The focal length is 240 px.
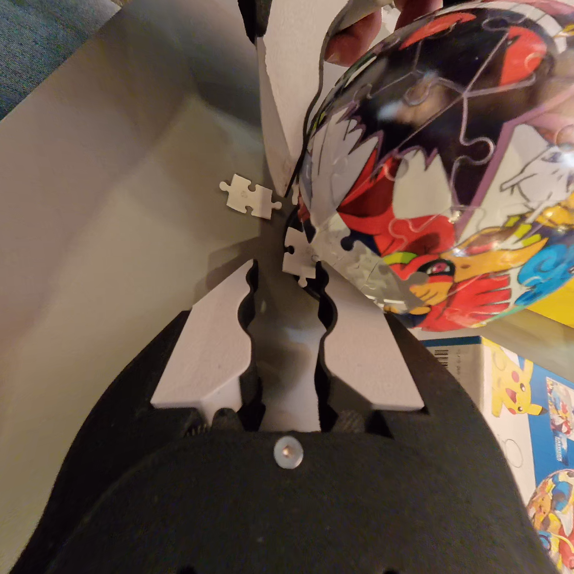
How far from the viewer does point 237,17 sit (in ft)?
0.678

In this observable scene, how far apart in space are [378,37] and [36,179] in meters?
0.360

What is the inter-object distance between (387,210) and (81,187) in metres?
0.156

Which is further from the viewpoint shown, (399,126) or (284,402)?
(284,402)

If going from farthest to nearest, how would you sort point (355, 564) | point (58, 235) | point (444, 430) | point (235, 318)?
point (58, 235)
point (235, 318)
point (444, 430)
point (355, 564)

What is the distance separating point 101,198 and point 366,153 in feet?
0.460

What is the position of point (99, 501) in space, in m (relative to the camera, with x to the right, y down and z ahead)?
(-0.033, 0.038, 0.043)

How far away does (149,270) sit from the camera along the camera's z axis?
0.434 ft

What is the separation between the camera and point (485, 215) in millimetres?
63

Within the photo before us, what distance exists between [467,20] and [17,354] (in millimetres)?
199

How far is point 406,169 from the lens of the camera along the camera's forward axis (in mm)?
67

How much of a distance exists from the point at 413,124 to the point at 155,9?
236 millimetres

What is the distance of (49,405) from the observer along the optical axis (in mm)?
104

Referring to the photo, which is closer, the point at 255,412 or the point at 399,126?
the point at 399,126

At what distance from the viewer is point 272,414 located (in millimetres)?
136

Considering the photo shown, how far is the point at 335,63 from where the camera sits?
0.499 feet

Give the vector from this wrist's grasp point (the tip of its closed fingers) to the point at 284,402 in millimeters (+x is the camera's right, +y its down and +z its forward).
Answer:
(-2, 82, -13)

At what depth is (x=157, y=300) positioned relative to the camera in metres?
0.130

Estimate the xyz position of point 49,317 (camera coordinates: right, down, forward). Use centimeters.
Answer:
(-11.0, 1.4, 11.2)

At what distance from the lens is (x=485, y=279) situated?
0.072 metres

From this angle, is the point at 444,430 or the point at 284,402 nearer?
the point at 444,430

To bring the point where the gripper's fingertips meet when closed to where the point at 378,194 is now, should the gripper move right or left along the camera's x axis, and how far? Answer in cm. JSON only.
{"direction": "right", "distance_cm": 2.7}

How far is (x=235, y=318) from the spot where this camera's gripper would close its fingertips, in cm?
7.1

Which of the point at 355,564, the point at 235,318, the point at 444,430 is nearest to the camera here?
the point at 355,564

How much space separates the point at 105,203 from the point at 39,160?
36 mm

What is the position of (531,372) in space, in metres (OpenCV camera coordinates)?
(0.150, 0.052, 0.148)

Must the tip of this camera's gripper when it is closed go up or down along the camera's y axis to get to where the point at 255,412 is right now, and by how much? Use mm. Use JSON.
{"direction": "down", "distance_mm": 84}
